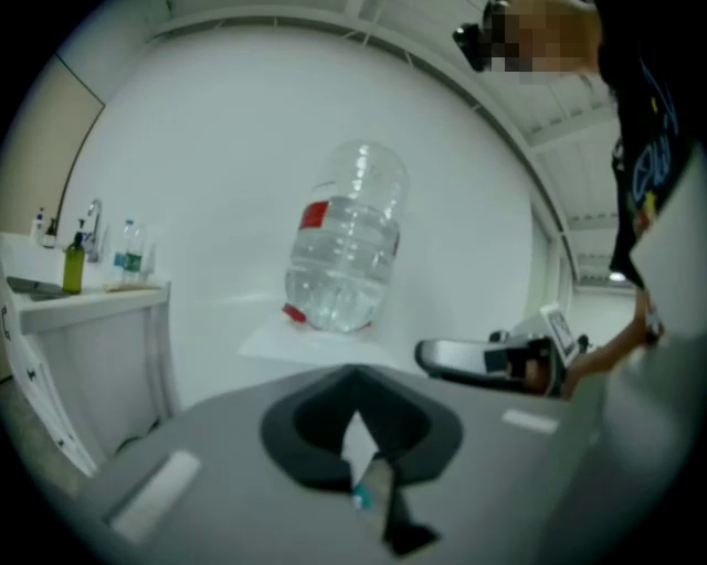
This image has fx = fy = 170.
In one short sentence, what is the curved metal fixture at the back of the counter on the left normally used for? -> It is a faucet, normally used to supply running water at a sink.
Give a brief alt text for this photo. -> Fisheye view of a large water jug against a white wall
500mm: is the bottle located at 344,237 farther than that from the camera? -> No
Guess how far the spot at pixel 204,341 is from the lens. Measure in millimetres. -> The z-distance from the camera to the spot at pixel 204,341 is 452mm.
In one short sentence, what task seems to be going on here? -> A person seems to be operating or guiding a robotic device near a large water bottle.
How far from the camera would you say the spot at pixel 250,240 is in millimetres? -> Along the camera's viewing axis, the spot at pixel 250,240 is 493mm out.
